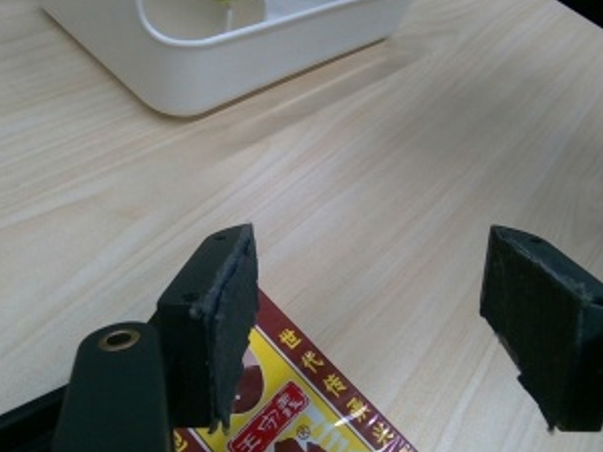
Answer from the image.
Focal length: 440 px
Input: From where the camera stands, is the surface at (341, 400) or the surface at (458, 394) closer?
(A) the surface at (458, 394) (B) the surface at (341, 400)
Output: (B) the surface at (341, 400)
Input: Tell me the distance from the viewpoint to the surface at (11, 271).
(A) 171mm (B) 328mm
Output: (A) 171mm
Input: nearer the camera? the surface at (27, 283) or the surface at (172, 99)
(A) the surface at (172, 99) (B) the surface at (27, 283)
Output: (B) the surface at (27, 283)
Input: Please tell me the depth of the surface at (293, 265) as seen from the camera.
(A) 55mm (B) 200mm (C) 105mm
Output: (B) 200mm
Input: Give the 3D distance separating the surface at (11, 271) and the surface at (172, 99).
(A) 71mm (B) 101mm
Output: (B) 101mm
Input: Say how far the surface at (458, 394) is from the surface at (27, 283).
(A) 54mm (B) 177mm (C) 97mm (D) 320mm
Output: (B) 177mm
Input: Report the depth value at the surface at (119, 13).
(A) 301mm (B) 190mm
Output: (B) 190mm
